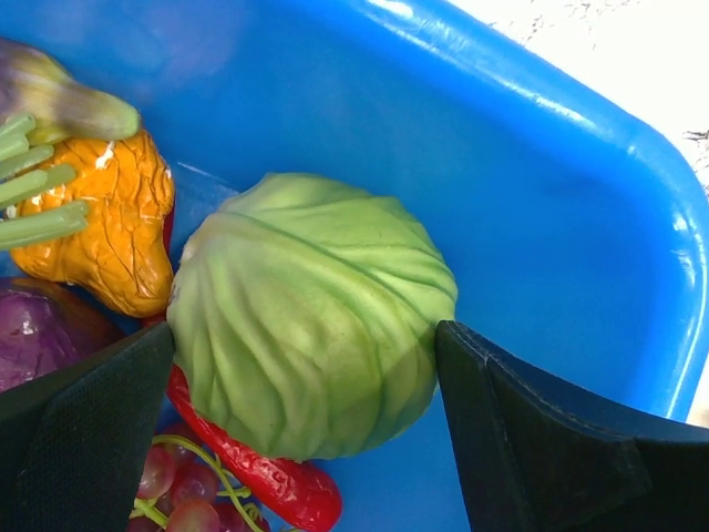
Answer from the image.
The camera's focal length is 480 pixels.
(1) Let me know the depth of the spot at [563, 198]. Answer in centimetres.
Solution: 13.2 cm or so.
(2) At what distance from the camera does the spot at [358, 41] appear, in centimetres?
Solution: It's 9.9 cm away.
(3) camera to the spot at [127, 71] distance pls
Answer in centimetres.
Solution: The spot at [127, 71] sits about 14.5 cm away.
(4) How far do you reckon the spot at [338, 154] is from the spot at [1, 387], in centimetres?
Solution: Close to 11.5 cm.
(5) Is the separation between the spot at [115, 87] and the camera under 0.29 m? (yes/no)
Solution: yes
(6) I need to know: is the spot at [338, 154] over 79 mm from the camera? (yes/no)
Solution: yes
